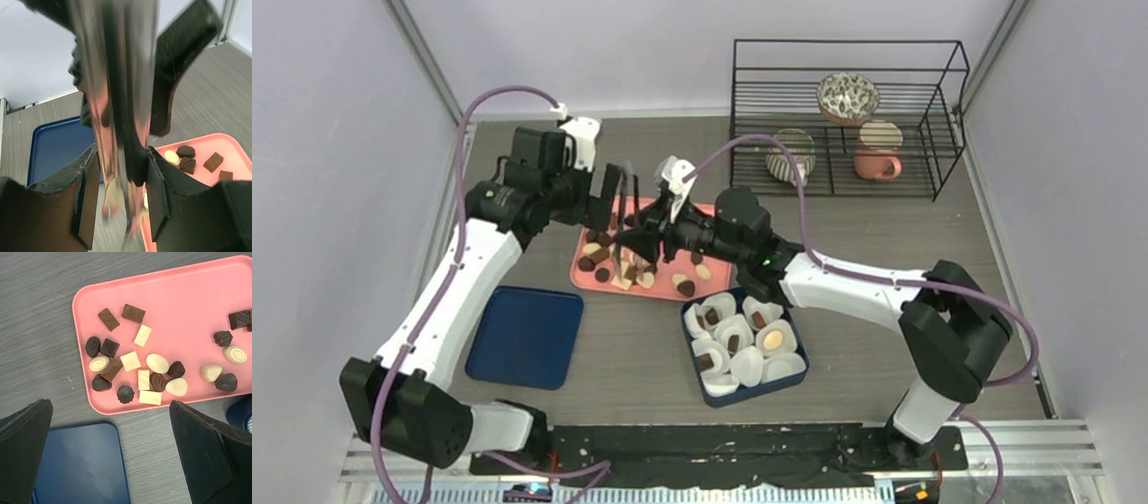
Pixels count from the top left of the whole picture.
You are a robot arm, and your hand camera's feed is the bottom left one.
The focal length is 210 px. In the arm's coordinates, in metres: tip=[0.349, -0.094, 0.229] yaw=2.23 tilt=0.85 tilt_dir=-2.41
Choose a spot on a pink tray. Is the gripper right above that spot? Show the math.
Pink tray: pixel (182, 310)
Going straight down, the gripper lands at: (121, 387)
Offset right in the image: about 0.102 m
Offset up in the image: about 0.128 m
Image right, in the arm's axes = (cos(yaw), sin(yaw)) = (cos(2.23), sin(2.23)) = (-0.612, 0.790)
Image up, in the arm's axes = (-sin(yaw), cos(yaw)) = (-0.790, -0.612)
Move = offset right * image right + offset up * image up = 0.102 * (-0.612, 0.790) + 0.128 * (-0.790, -0.612) = (-0.164, 0.002) m
New position = tip + move = (0.349, -0.094) + (-0.164, 0.002) = (0.185, -0.092) m
Length of the move = sqrt((-0.164)^2 + 0.002^2) = 0.164 m
Lined up (within 0.02 m)? 0.164 >= 0.02, so no
